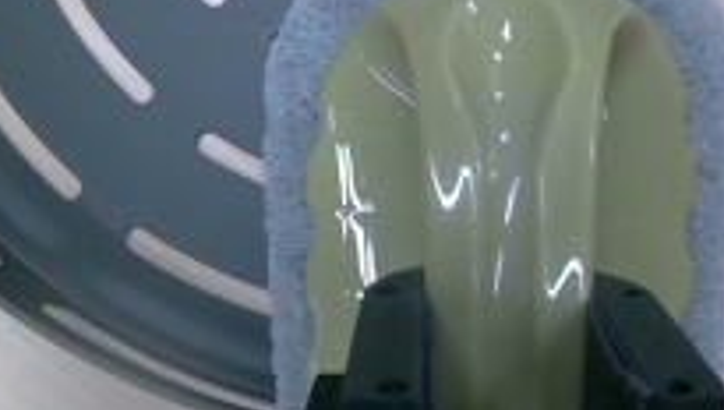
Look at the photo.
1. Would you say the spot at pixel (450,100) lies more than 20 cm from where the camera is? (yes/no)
No
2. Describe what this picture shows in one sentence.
A close-up from above shows dark gripper fingers on either side of the handle of a shiny pale green scrubber with a blue-grey sponge-like pad, over a dark grey round slotted item on a light surface.
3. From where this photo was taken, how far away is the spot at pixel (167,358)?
26.4 cm
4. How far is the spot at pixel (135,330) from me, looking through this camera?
26.5 cm
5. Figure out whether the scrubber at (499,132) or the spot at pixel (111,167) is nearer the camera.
The scrubber at (499,132)
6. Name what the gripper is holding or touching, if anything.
a pale green scrubber handle
